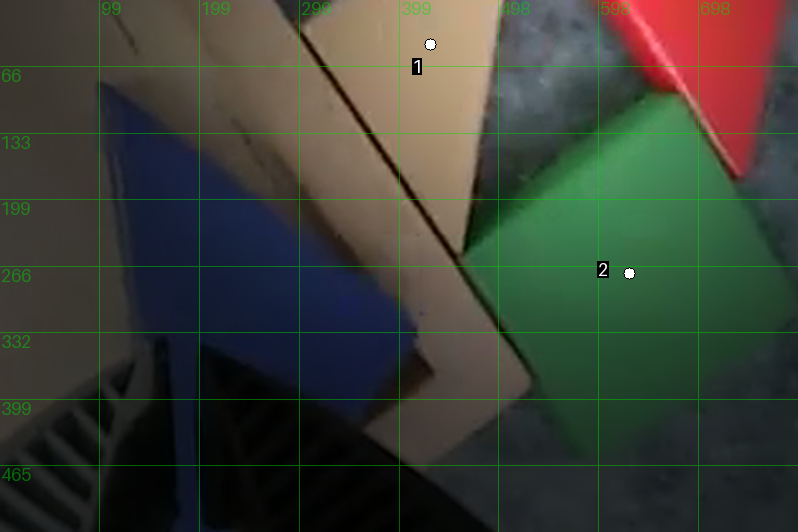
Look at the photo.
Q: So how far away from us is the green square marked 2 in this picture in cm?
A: 15.5 cm
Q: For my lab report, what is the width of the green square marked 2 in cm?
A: 3.6 cm
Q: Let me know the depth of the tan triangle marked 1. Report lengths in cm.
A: 15.0 cm
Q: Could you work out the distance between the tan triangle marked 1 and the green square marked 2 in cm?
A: 4.1 cm
